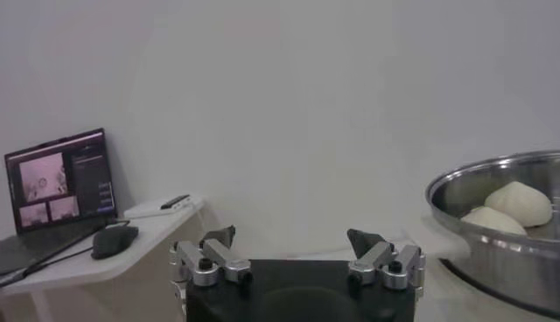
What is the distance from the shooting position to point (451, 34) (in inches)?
24.00

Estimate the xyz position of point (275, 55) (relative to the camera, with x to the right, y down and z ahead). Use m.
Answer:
(-0.015, -0.258, 0.695)

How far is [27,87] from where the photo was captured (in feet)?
2.756

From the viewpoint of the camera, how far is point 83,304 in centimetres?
91.9

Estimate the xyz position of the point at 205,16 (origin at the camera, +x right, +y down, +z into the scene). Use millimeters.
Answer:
(-189, -363, 712)

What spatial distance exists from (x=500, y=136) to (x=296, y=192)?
47.3cm

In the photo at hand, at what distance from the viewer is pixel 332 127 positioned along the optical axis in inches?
27.38

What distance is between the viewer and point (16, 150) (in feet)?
2.895

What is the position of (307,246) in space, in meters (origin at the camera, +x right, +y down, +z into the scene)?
(0.069, 0.219, 0.751)

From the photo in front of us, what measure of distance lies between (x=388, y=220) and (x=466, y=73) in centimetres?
37.2

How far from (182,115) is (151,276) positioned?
1.603 feet

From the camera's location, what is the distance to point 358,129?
68.5cm

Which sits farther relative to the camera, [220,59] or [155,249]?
[155,249]

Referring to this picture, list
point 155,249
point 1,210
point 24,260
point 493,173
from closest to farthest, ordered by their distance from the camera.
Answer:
point 493,173 < point 24,260 < point 155,249 < point 1,210

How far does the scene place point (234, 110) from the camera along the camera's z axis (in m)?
0.734

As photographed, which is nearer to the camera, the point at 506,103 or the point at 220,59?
the point at 506,103

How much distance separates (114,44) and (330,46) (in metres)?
0.576

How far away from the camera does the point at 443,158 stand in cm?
65.9

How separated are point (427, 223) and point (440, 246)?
0.174 ft

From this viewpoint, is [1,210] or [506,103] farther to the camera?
[1,210]

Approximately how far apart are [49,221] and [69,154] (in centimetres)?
21.7

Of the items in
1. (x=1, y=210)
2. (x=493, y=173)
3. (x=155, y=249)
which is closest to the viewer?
(x=493, y=173)

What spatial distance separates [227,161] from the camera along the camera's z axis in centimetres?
75.7
